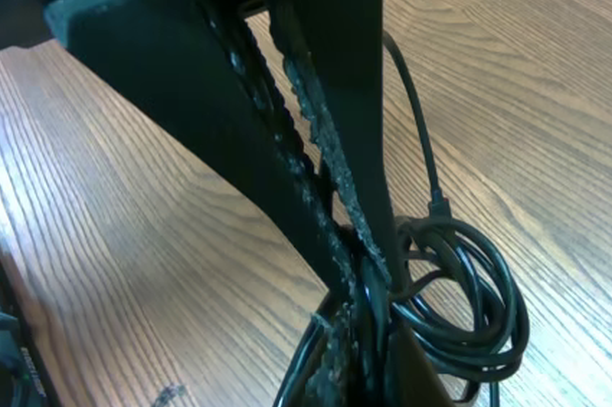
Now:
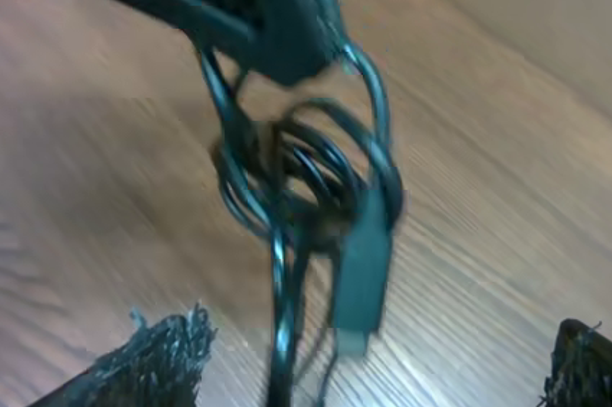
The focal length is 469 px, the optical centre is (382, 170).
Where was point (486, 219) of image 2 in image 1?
out of view
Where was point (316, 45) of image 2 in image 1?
moved
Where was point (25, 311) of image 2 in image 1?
[250, 245]
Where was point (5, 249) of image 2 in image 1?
[226, 194]
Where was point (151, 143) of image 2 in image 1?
hidden
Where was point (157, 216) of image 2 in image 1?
hidden
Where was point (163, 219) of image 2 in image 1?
hidden
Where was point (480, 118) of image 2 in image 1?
out of view
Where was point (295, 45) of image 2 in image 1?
moved
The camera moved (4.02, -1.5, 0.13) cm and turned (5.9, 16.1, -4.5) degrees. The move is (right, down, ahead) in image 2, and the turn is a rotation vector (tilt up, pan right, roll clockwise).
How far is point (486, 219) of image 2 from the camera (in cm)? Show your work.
Match in image 1: out of view, so can't triangulate
Estimated depth ≈ 44.6 cm
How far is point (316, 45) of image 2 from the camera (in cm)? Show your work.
Match in image 1: it moved, so can't triangulate
Estimated depth ≈ 10.3 cm
